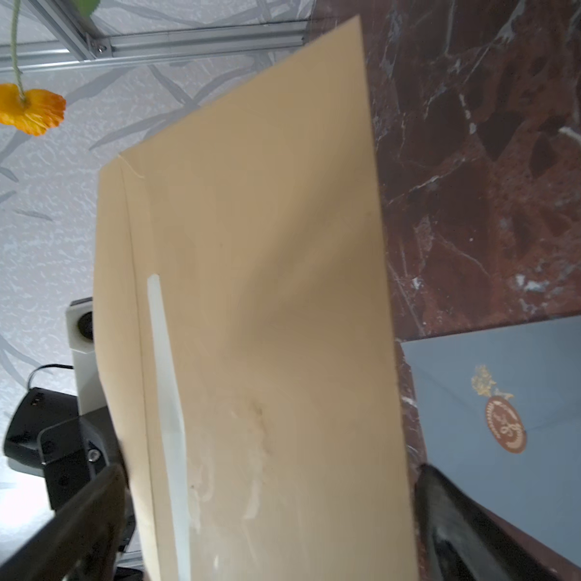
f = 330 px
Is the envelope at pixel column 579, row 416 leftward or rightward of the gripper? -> right
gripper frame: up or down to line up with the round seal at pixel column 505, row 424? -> down
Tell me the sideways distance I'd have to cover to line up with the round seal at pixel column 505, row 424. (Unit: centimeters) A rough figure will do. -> right: 14cm
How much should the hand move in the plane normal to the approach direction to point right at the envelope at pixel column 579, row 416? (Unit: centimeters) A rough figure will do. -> right: 14cm and down: 3cm
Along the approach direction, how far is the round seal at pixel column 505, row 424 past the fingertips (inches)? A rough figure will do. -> 3in
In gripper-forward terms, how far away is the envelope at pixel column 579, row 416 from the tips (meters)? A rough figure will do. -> 0.05m
